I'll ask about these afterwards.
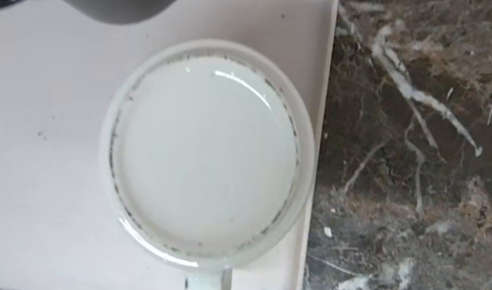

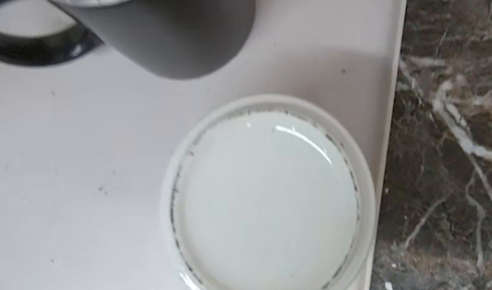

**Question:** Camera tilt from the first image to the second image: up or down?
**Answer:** up

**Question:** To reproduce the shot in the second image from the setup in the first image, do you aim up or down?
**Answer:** up

